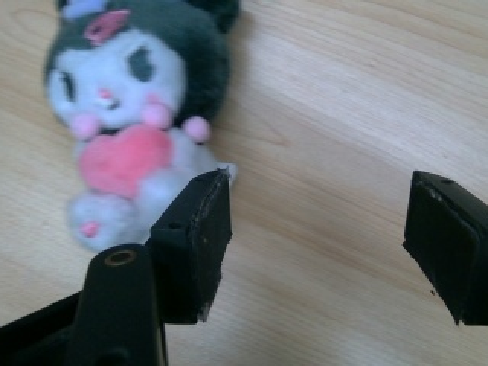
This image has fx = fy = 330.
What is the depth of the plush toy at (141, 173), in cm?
11.5
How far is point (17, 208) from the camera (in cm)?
15.5
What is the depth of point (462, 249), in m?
0.074
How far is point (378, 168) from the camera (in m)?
0.164
